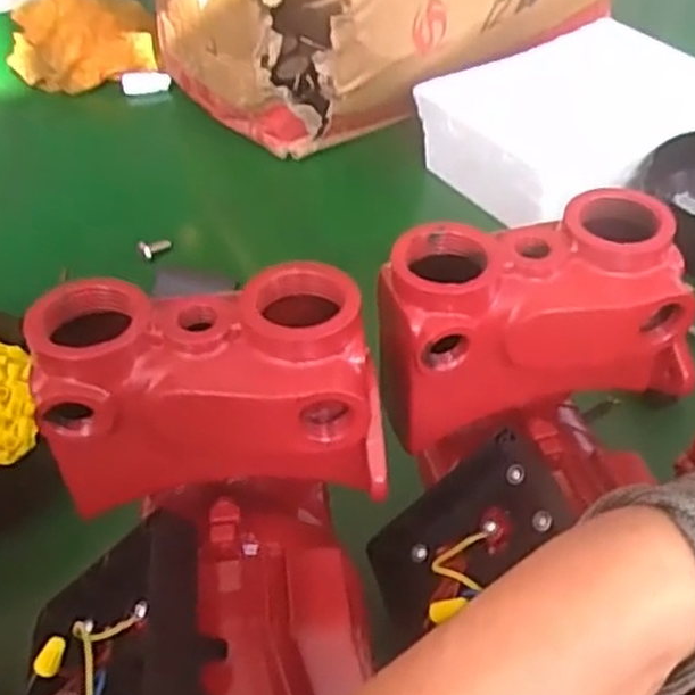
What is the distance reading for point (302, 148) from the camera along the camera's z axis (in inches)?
28.47

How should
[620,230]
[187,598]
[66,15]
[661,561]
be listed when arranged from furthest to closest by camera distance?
[66,15] > [620,230] > [187,598] > [661,561]

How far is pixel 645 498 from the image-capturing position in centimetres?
24.7

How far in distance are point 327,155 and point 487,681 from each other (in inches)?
23.36

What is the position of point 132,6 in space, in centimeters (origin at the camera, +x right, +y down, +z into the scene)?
(-20.1, -32.0, 82.1)

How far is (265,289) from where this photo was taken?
30.2 cm

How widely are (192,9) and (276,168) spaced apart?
14.0cm

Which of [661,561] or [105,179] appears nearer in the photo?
[661,561]

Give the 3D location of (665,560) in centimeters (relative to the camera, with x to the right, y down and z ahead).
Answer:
(8.5, 5.7, 22.1)

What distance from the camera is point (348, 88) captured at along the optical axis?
2.097 feet

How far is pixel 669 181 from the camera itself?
662 mm

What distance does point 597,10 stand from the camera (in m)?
0.83

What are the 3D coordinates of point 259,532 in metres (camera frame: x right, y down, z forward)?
(-0.036, 0.077, 0.351)

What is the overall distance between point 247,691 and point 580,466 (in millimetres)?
163

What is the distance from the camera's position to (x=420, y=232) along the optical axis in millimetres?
320

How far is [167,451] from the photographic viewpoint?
30.3cm

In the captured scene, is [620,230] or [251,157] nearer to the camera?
[620,230]

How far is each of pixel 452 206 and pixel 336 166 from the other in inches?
4.34

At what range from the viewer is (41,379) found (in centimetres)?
28.8

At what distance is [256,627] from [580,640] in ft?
0.47

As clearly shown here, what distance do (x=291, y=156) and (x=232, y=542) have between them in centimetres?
46.9

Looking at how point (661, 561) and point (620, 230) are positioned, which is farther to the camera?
point (620, 230)

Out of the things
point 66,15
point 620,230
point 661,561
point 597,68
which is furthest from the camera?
point 66,15
